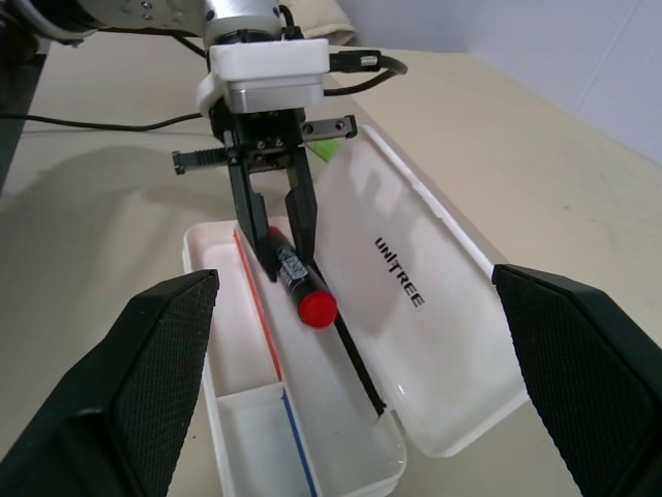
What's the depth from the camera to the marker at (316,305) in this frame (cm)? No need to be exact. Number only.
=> 21
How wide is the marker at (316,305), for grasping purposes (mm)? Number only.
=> 18
